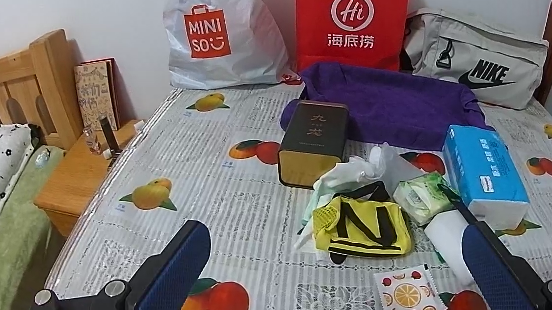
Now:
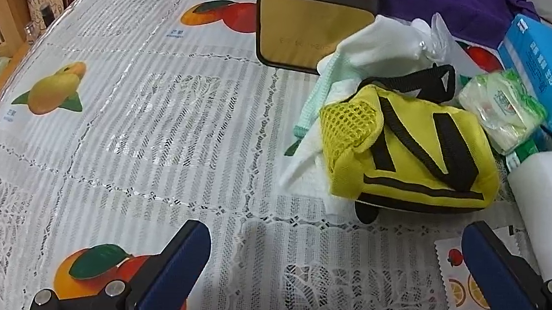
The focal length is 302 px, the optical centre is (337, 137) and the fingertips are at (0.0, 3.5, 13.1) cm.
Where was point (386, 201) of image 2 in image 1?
[344, 251]
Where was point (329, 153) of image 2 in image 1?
[315, 231]
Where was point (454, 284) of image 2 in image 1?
[385, 295]
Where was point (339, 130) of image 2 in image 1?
[319, 221]
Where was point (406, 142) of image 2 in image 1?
[356, 223]
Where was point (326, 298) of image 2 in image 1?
[316, 298]
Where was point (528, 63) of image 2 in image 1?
[453, 160]
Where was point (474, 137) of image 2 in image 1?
[395, 218]
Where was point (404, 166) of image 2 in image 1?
[354, 235]
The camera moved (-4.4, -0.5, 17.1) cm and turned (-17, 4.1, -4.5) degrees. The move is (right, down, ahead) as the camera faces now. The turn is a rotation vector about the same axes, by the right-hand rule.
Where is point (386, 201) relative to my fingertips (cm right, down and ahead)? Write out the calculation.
In image 1: (344, 251)
Lens distortion: small
Corrected for the turn = (344, 251) rotated by (17, -4.1, 4.5) degrees = (317, 156)
Disparity in x = 317 - 386 = -69 px
Pixels from centre = 317 - 337 = -20 px
Depth = (focal length * move right - pixels from centre * move ahead) / disparity = (302 * (-4.4) - (-20) * 17.1) / (-69) = (-1328.8 - (-342)) / (-69) = -986.8 / (-69) = 14.3 cm
Right of the camera = (x - centre x) * depth / focal length = (386 - 337) * 14.3 / 302 = 2.3 cm
Down from the camera = (y - centre y) * depth / focal length = (201 - 137) * 14.3 / 302 = 3.0 cm
From the fingertips = (right, down, depth) - fingertips = (2.3, 3.0, 14.3) - (0.0, 3.5, 13.1) = (2.3, -0.5, 1.2) cm
Would closing now pinch that exact spot? maybe
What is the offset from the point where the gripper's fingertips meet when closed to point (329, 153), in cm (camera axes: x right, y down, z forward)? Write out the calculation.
In image 1: (315, 231)
Lens distortion: small
Corrected for the turn = (315, 231) rotated by (17, -4.1, 4.5) degrees = (291, 136)
Disparity in x = 291 - 329 = -38 px
Pixels from centre = 291 - 337 = -46 px
Depth = (focal length * move right - pixels from centre * move ahead) / disparity = (302 * (-4.4) - (-46) * 17.1) / (-38) = (-1328.8 - (-786.6)) / (-38) = -542.2 / (-38) = 14.3 cm
Right of the camera = (x - centre x) * depth / focal length = (329 - 337) * 14.3 / 302 = -0.4 cm
Down from the camera = (y - centre y) * depth / focal length = (153 - 137) * 14.3 / 302 = 0.8 cm
From the fingertips = (right, down, depth) - fingertips = (-0.4, 0.8, 14.3) - (0.0, 3.5, 13.1) = (-0.4, -2.7, 1.2) cm
Would closing now pinch that exact spot? no
